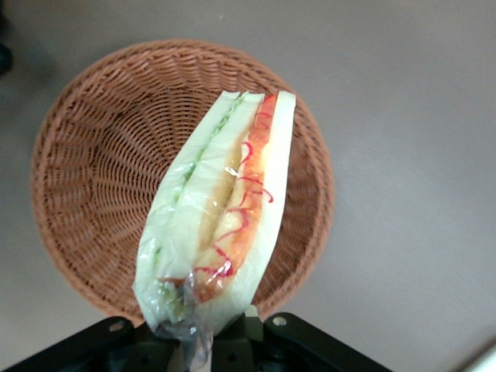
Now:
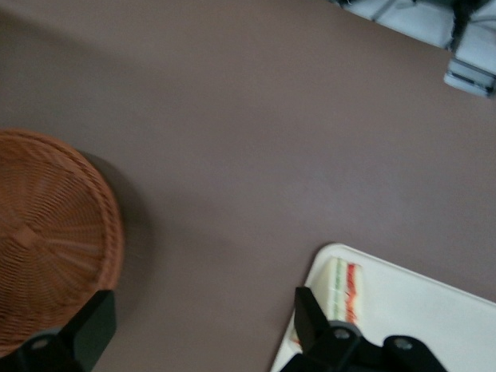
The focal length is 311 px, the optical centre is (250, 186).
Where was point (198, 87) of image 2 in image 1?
[473, 92]
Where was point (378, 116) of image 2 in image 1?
out of view
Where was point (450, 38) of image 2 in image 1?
out of view
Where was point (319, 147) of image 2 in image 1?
out of view
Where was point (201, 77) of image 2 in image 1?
[484, 81]
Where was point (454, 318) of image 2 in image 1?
out of view
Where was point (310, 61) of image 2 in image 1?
out of view
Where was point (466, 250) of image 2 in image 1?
out of view
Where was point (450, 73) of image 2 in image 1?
out of view
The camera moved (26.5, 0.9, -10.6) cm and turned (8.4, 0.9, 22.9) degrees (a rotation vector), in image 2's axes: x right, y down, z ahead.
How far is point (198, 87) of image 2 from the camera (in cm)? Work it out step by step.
In image 1: (473, 92)
Lens distortion: small
Corrected for the turn = (473, 92) rotated by (-8.4, -0.9, -22.9) degrees = (413, 67)
Disparity in x = 413 − 198 = 215 px
Pixels from centre = 413 − 250 = 163 px
Depth = (focal length × move right − pixels from centre × move ahead) / disparity = (311 × 26.5 − 163 × (-10.6)) / 215 = (8241.5 − (-1727.8)) / 215 = 9969.3 / 215 = 46.4 cm
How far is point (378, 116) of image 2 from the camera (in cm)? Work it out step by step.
In image 1: out of view, so can't triangulate
Depth ≈ 46.7 cm
